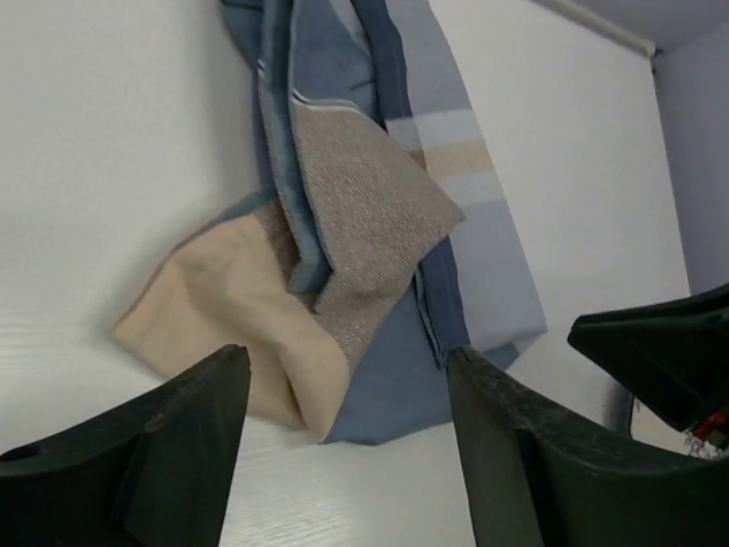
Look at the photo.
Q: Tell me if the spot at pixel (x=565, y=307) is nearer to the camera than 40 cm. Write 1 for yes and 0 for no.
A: 0
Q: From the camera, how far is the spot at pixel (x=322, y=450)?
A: 33.6 cm
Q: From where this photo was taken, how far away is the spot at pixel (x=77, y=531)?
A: 6.3 cm
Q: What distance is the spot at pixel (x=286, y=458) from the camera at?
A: 32.1 cm
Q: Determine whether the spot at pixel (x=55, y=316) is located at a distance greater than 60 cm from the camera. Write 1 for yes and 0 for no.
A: 0
